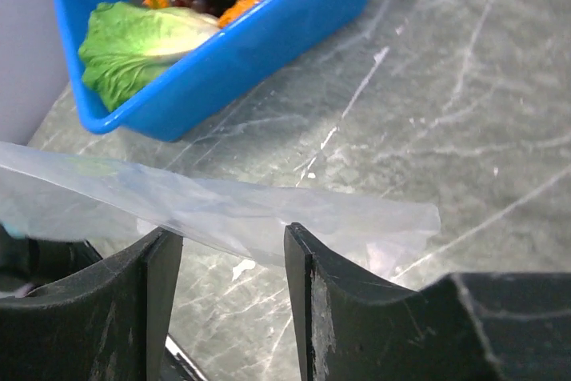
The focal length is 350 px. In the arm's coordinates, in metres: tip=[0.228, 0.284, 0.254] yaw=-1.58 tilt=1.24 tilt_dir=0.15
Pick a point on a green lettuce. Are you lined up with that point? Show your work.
Green lettuce: pixel (138, 40)
Spot straight below the gripper: (339, 276)
Error right in the picture ≈ -0.169 m
Error up in the picture ≈ 0.246 m
Picture right, in the arm's axes = (cos(yaw), sin(yaw)) = (cos(-1.58), sin(-1.58)) = (-0.009, -1.000)
Picture up, in the arm's axes = (-sin(yaw), cos(yaw)) = (1.000, -0.009)
Move = error right × picture right + error up × picture up = -0.169 × (-0.009, -1.000) + 0.246 × (1.000, -0.009) = (0.248, 0.167) m
Goal = tip + move = (0.228, 0.284) + (0.248, 0.167) = (0.476, 0.451) m
Length of the move = √(0.248² + 0.167²) = 0.299 m
Lined up (within 0.02 m)? 0.299 ≥ 0.02, so no
